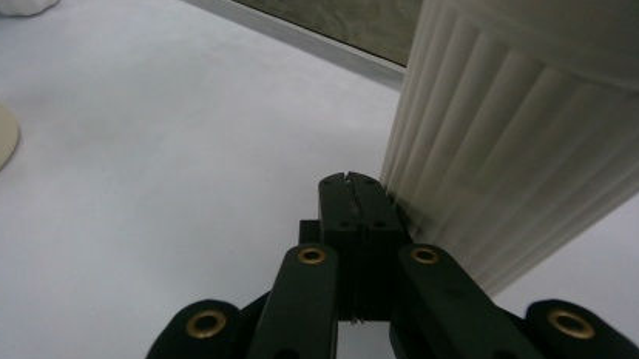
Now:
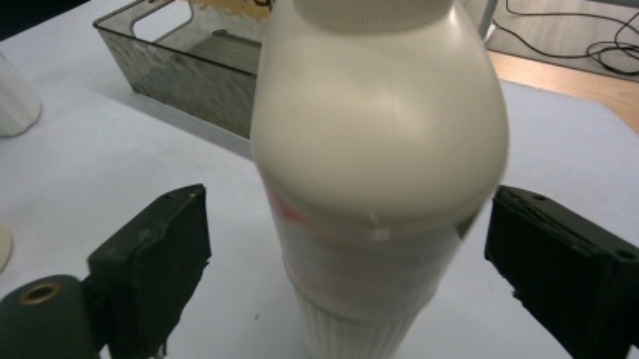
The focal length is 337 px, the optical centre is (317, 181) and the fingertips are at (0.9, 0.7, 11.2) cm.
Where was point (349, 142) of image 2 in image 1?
out of view
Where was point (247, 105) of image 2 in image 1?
out of view
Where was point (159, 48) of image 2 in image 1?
out of view
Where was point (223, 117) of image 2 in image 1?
[296, 13]
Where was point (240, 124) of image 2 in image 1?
[318, 21]
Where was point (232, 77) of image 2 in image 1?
out of view
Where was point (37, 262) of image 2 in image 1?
[52, 159]
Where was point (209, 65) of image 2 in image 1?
out of view
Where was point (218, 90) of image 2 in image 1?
out of view
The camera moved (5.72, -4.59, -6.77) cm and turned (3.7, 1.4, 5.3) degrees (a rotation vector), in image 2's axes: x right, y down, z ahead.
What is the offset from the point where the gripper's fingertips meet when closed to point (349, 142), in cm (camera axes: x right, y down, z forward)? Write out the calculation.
Match in image 1: out of view, so can't triangulate
Depth ~ 7.0 cm
Right of the camera = (x - centre x) * depth / focal length = (349 - 317) * 7.0 / 337 = 0.7 cm
Down from the camera = (y - centre y) * depth / focal length = (142 - 181) * 7.0 / 337 = -0.8 cm
Offset = (right, down, depth) - fingertips = (0.7, -0.8, 7.0) - (0.9, 0.7, 11.2) = (-0.2, -1.5, -4.2) cm
If I closed now, would that point be between the fingertips? no
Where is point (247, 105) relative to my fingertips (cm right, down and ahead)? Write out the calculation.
Match in image 1: out of view, so can't triangulate
Depth ~ 27.2 cm
Right of the camera = (x - centre x) * depth / focal length = (247 - 317) * 27.2 / 337 = -5.6 cm
Down from the camera = (y - centre y) * depth / focal length = (105 - 181) * 27.2 / 337 = -6.1 cm
Offset = (right, down, depth) - fingertips = (-5.6, -6.1, 27.2) - (0.9, 0.7, 11.2) = (-6.5, -6.8, 16.0) cm
If I closed now, would that point be between the fingertips? no
